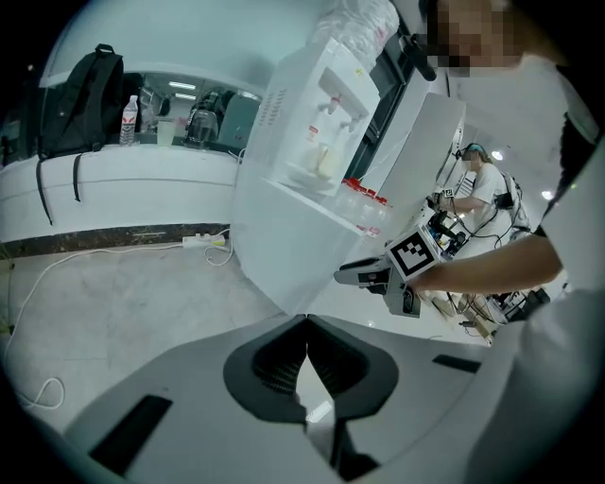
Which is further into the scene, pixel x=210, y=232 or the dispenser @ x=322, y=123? pixel x=210, y=232
